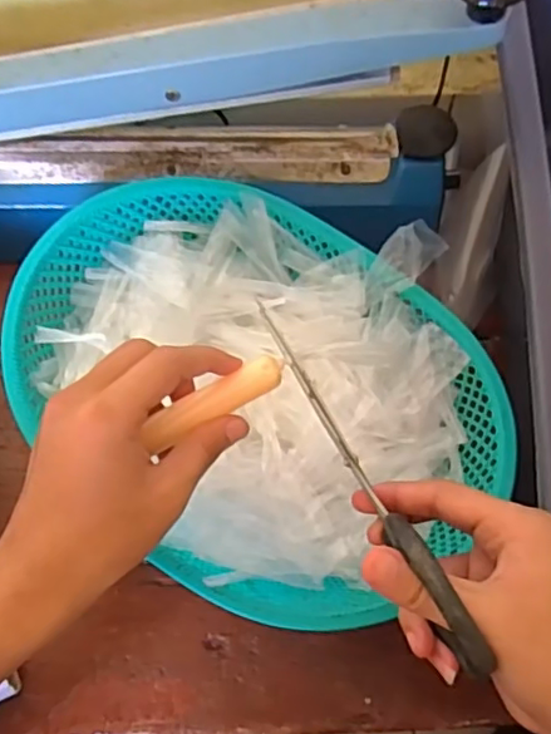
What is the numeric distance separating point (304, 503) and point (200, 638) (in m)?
0.121

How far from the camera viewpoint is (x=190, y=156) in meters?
0.500

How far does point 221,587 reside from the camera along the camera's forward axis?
0.377 metres

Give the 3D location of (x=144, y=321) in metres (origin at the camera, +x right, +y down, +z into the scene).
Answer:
(-0.078, -0.026, 0.427)

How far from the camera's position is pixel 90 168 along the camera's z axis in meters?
0.498

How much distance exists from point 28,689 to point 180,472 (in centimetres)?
22.7

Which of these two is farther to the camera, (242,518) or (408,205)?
(408,205)

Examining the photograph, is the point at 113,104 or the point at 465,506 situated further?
the point at 113,104

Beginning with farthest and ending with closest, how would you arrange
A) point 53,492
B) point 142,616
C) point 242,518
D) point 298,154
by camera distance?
1. point 298,154
2. point 142,616
3. point 242,518
4. point 53,492

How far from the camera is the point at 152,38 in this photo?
447 mm

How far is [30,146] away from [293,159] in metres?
0.176

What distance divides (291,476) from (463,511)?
14.1 cm

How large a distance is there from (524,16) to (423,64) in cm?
11.9

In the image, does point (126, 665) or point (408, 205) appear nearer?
point (126, 665)

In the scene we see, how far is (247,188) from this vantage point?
477 millimetres

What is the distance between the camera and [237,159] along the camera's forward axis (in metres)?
0.501

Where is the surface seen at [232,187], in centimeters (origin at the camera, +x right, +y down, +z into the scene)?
(-2.8, -11.5, 47.6)

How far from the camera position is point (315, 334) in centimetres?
45.0

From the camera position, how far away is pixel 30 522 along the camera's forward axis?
0.303 m

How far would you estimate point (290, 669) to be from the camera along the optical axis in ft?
1.462

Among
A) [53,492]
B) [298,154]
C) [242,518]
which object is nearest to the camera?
[53,492]

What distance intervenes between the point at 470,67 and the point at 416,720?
1.612 feet

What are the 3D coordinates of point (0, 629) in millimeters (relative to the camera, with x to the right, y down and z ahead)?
(-114, 109, 283)
